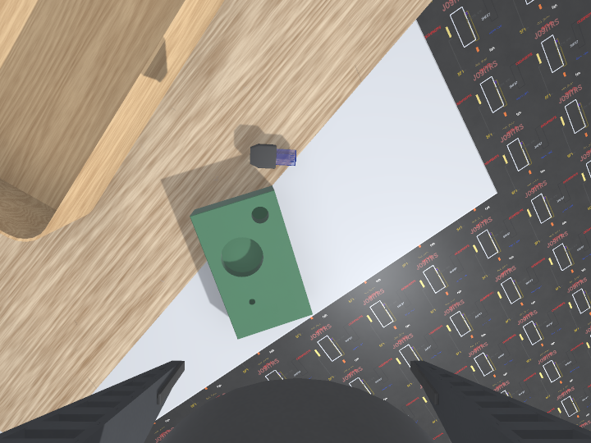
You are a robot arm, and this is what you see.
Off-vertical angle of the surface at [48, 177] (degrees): 90°
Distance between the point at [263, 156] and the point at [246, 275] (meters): 0.09 meters
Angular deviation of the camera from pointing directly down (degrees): 16°
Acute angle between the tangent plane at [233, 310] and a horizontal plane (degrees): 0°
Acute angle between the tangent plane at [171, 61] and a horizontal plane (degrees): 90°
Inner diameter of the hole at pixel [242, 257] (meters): 0.03 meters
